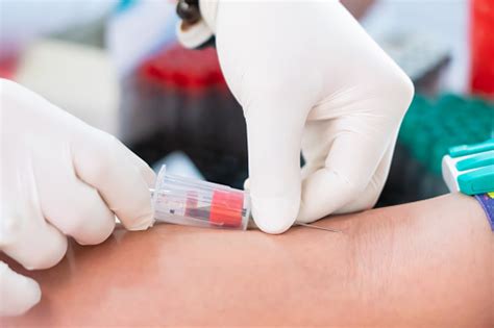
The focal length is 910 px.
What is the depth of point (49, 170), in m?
0.373
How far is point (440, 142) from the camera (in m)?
0.599
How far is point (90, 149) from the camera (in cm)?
38.0
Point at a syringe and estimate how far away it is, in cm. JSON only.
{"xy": [202, 203], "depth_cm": 41.2}
